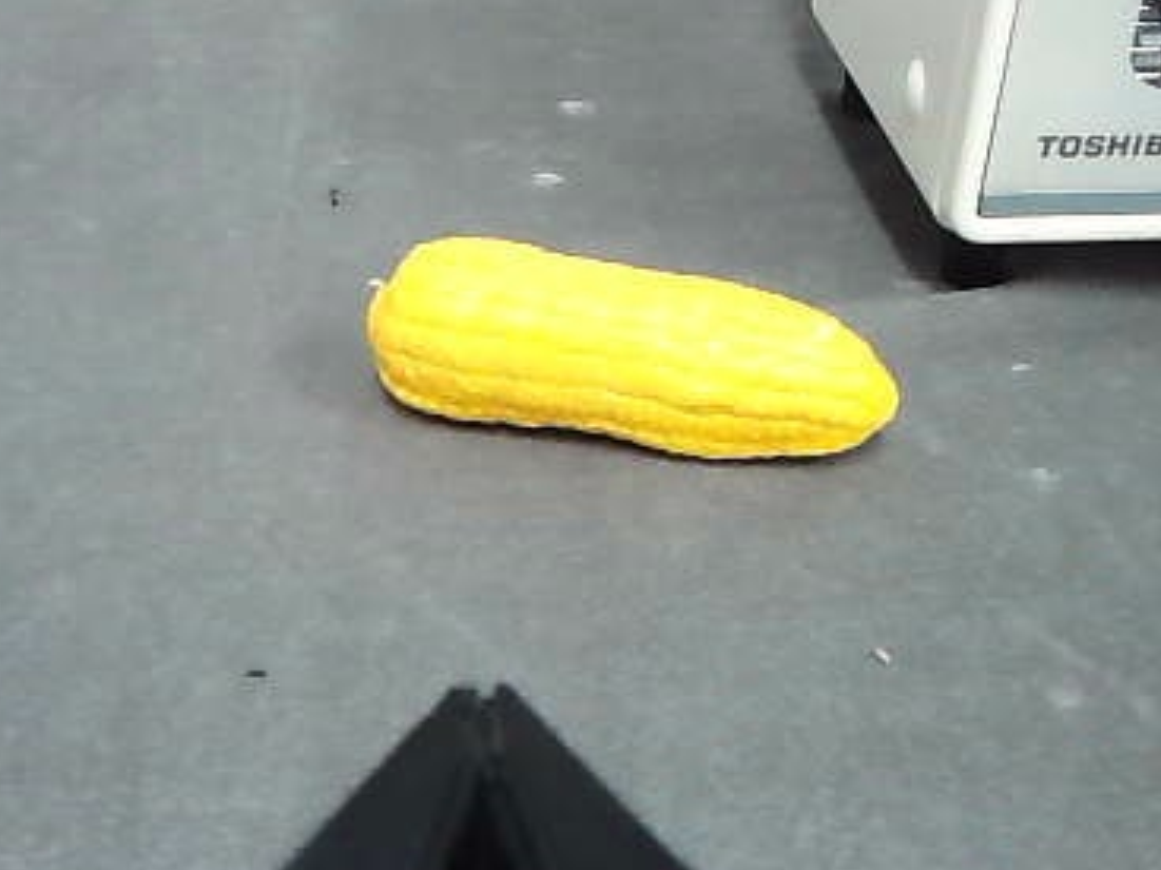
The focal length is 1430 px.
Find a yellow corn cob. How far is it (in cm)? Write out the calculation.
Pixel: (488, 330)
Endpoints: (368, 311), (896, 394)
Size in the image = sqrt((896 - 368)^2 + (394 - 311)^2) = 534 px
Physical size: about 13.4 cm
Distance = focal length * physical size / size in the image = 1430 * 13.4 / 534 = 35.9 cm
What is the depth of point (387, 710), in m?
0.29
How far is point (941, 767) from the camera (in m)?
0.28
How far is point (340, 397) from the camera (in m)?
0.40
